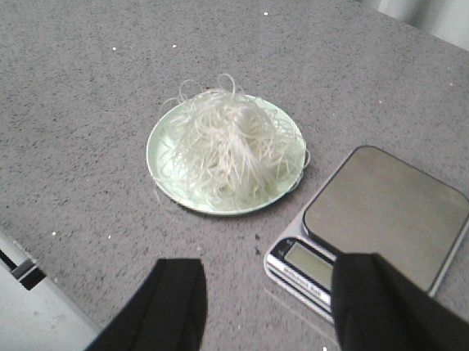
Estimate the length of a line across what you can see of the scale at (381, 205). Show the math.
Real size ≈ 14.1 cm
Opposite edges: (313, 197), (437, 287)
Size in pixels = √((437 − 313)² + (287 − 197)²) = 153 px
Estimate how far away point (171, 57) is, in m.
0.594
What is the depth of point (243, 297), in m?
0.386
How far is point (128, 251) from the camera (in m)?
0.408
